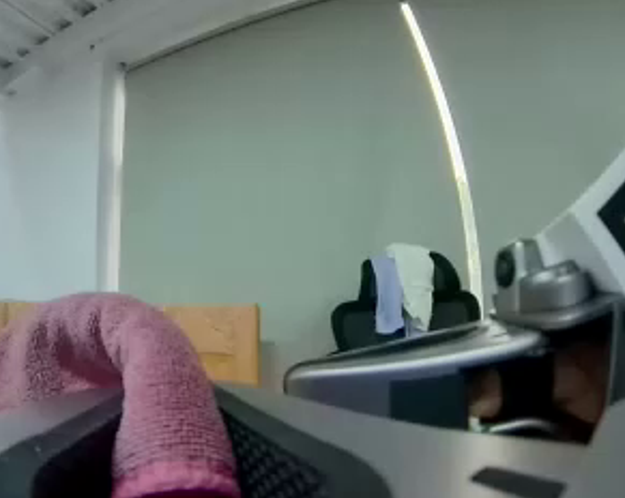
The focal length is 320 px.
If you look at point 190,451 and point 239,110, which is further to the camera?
point 239,110

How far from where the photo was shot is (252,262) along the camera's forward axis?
152.0 centimetres

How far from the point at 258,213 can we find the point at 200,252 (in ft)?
1.139

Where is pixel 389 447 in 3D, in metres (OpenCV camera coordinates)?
(0.019, 0.043, 0.071)

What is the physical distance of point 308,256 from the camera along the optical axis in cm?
150.6

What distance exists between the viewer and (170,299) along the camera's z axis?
1527 millimetres

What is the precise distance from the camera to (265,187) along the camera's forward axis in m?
1.541

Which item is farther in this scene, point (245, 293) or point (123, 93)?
point (123, 93)

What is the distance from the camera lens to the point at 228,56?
1.616m

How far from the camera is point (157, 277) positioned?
154.3 centimetres

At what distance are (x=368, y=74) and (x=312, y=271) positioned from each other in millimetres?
979

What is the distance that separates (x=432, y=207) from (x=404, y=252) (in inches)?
15.80

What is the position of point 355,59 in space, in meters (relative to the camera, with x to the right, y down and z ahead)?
(0.269, -0.923, 1.549)

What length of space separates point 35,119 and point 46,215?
32.00 inches

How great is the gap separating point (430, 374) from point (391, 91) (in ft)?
5.390

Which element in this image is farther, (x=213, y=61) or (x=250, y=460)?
(x=213, y=61)

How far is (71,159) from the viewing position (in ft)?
4.888

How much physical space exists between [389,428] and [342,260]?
1.418 metres

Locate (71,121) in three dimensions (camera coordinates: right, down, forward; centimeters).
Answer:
(-143.1, -81.5, 151.7)

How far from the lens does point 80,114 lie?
151.1cm

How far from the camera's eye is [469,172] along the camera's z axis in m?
1.465
